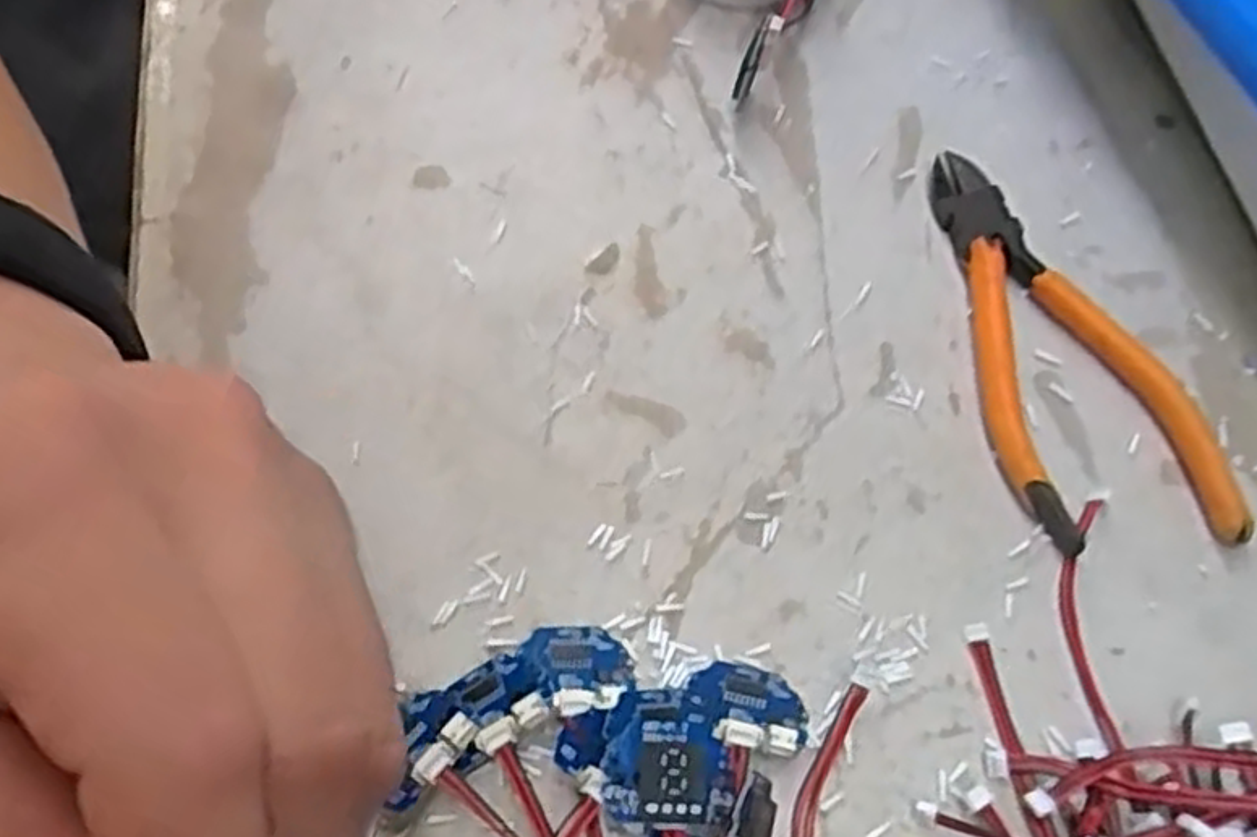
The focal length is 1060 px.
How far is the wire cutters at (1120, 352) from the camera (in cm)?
29.3
